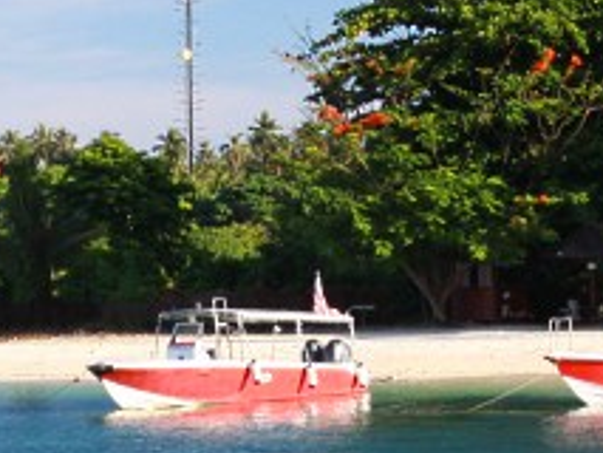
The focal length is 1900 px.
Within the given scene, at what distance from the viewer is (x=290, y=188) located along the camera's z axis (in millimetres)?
68706

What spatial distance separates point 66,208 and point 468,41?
17.4 meters

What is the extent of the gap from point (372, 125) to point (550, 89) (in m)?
6.42

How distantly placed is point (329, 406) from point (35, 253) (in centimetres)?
2635

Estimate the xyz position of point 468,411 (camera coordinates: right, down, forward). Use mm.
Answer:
(4138, 4591, 46756)

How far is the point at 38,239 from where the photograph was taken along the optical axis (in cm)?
7289

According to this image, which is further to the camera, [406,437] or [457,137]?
[457,137]

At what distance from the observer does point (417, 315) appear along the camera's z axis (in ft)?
239

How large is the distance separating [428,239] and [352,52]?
8.27 meters

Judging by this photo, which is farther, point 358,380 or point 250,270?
point 250,270

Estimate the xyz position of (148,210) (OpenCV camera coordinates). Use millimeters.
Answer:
(-5869, -591, 73003)

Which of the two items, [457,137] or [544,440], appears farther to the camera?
[457,137]

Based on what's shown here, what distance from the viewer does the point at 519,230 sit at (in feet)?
211

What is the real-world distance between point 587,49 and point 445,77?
5.11m

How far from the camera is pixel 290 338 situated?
63.7 meters

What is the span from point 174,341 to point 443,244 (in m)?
18.2

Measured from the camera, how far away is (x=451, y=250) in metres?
68.3

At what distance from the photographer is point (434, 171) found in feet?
210

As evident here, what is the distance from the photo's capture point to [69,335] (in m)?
71.5

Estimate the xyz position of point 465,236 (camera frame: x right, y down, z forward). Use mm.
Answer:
(5520, 335, 63696)

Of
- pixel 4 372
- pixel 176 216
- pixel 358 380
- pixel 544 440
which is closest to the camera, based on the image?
pixel 544 440

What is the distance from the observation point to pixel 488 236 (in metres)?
64.4

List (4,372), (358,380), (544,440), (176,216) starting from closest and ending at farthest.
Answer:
1. (544,440)
2. (358,380)
3. (4,372)
4. (176,216)
